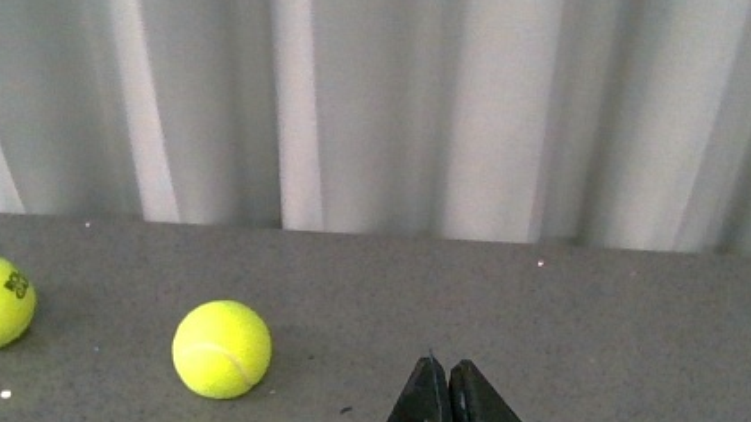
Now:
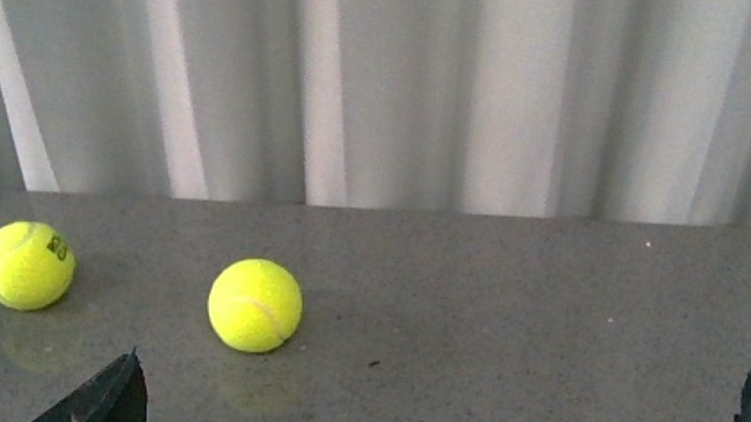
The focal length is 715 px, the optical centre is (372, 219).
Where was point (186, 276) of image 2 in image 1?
[154, 310]
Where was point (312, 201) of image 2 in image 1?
[287, 224]
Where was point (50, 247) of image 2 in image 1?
[8, 286]
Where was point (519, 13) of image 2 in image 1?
[502, 35]
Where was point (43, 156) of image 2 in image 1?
[7, 175]
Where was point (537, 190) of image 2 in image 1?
[520, 213]
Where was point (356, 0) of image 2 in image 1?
[332, 21]
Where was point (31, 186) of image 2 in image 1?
out of view
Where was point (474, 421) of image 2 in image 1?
out of view
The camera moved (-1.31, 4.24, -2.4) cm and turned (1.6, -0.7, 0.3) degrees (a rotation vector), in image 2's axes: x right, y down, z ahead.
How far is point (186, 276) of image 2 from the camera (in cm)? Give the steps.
Same point in image 1: (154, 310)
Lens distortion: small
Corrected for the turn = (154, 310) rotated by (-1.6, 0.7, -0.3) degrees = (163, 331)
Parallax in y = 331 - 276 = 55 px
Pixels from centre = 331 - 219 = 112 px
Depth = (focal length * move down - pixels from centre * move ahead) / parallax = (715 * 4.24 - 112 * (-2.4)) / 55 = (3031.6 - (-268.8)) / 55 = 3300.4 / 55 = 60.0 cm
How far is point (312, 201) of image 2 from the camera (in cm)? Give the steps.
Same point in image 1: (287, 224)
Lens distortion: small
Corrected for the turn = (287, 224) rotated by (-1.6, 0.7, -0.3) degrees = (296, 244)
Parallax in y = 244 - 201 = 43 px
Pixels from centre = 244 - 219 = 25 px
Depth = (focal length * move down - pixels from centre * move ahead) / parallax = (715 * 4.24 - 25 * (-2.4)) / 43 = (3031.6 - (-60)) / 43 = 3091.6 / 43 = 71.9 cm
